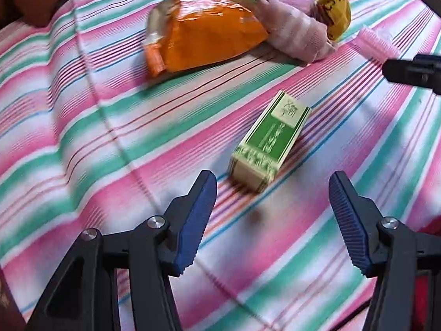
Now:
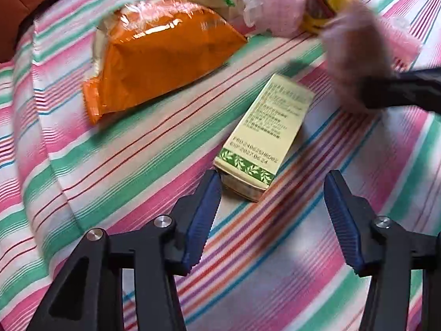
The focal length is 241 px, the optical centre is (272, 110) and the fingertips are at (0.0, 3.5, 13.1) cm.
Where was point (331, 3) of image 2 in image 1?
[330, 14]
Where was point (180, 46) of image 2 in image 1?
[223, 31]
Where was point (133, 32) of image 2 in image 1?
[193, 15]
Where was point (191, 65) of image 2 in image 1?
[228, 46]
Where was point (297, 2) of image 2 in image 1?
[304, 11]
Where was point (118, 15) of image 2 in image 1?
[177, 1]
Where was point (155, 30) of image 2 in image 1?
[208, 16]
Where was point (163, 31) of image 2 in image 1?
[214, 18]
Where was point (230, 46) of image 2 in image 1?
[256, 37]
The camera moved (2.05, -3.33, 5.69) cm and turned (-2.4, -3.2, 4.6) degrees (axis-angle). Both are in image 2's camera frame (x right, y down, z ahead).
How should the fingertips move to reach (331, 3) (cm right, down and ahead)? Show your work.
Match in image 1: (330, 14)
Lens distortion: too large to triangulate
Depth by eye ~ 18.8 cm
Right of the camera ~ 5.0 cm
Down from the camera ~ -9.2 cm
From the fingertips = (right, down, depth) - fingertips = (5.0, -9.2, 18.8) - (0.0, 3.5, 13.1) = (5.0, -12.7, 5.7) cm
Between the fingers? no
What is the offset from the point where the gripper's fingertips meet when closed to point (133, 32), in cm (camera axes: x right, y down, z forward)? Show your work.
Match in image 1: (193, 15)
Lens distortion: too large to triangulate
Depth by eye ~ 11.6 cm
Right of the camera ~ -8.0 cm
Down from the camera ~ -4.4 cm
From the fingertips = (right, down, depth) - fingertips = (-8.0, -4.4, 11.6) - (0.0, 3.5, 13.1) = (-8.0, -7.9, -1.5) cm
Between the fingers? no
